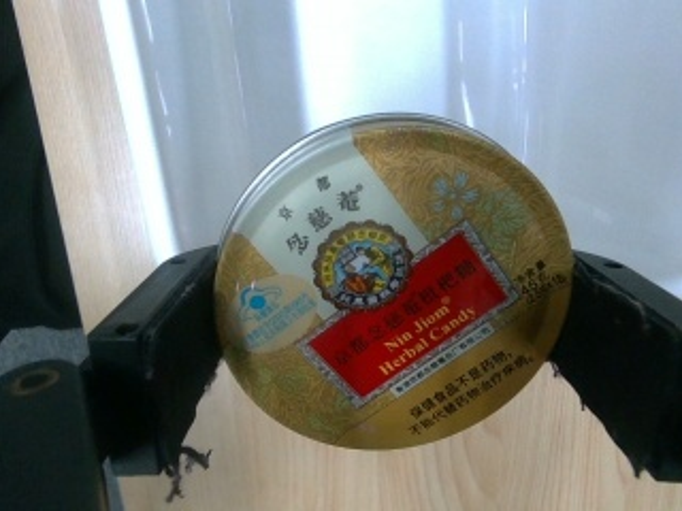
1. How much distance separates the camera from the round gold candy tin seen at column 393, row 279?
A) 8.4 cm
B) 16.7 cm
A
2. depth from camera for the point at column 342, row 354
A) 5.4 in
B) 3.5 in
B
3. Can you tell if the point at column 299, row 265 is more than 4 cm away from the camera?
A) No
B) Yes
B
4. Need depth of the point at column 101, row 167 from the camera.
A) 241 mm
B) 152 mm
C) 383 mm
A
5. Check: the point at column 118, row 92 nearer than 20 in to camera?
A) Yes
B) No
A
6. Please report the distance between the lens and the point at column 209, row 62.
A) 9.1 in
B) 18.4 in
A
